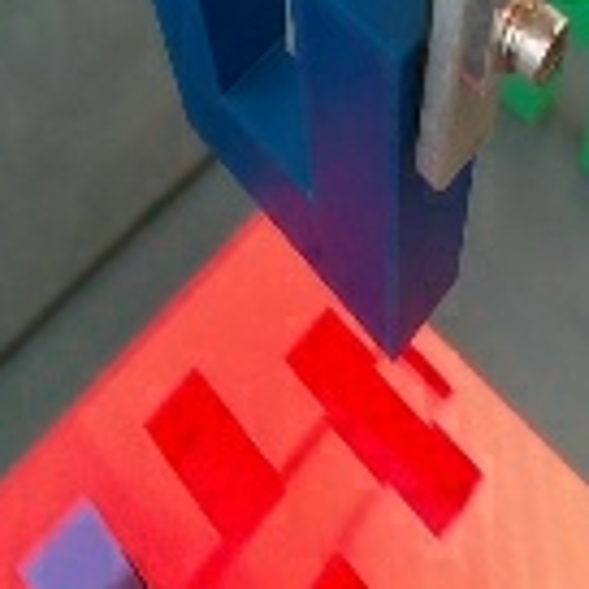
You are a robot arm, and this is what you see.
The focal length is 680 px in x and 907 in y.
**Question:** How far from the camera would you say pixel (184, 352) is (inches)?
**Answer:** 14.4 inches

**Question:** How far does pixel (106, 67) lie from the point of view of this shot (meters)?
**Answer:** 0.448 meters

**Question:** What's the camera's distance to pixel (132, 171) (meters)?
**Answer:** 0.461 meters

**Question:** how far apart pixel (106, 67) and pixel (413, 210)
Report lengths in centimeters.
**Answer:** 33.9 centimeters

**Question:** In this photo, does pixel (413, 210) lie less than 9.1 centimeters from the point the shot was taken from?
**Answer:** nope

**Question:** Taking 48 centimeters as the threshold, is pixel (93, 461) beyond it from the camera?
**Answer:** nope

